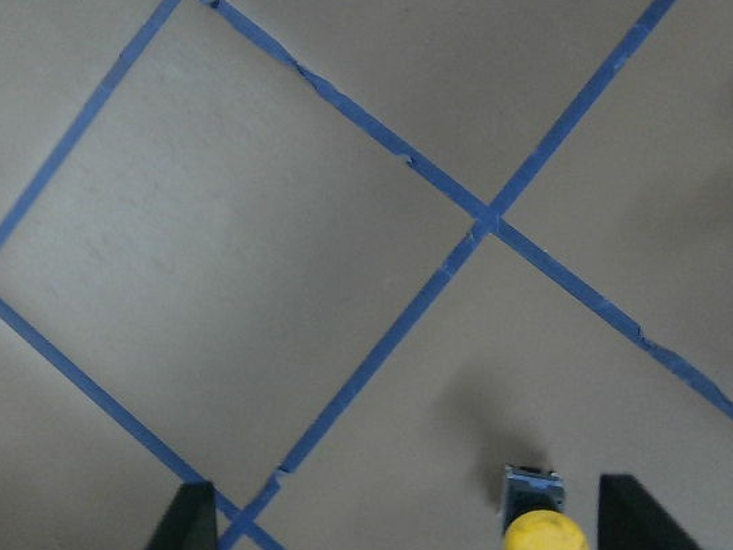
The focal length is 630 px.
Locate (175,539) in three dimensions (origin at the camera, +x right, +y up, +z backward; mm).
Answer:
(-36, -50, -119)

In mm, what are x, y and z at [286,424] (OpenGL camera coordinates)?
(-49, -92, -389)

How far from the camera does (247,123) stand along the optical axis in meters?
0.387

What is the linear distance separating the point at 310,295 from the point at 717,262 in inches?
9.16

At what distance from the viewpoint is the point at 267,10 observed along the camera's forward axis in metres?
0.384

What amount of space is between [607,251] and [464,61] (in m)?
0.138

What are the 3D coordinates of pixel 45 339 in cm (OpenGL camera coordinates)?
(-21.0, -4.2, -40.9)

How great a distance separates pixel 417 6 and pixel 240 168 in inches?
5.68

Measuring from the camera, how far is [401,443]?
1.248 feet

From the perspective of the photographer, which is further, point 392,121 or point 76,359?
point 76,359

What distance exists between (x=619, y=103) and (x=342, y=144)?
16.1 cm

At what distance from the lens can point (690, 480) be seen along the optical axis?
36.0 centimetres

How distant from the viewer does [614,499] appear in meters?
0.137

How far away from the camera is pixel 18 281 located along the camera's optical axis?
16.13 inches

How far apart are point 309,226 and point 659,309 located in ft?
0.681

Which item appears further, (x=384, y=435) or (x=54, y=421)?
(x=54, y=421)

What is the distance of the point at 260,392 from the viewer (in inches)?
15.38

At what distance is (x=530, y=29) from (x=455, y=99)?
5.8cm

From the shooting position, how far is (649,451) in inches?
14.26

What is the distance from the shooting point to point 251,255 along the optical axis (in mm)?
389

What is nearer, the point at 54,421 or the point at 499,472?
the point at 499,472
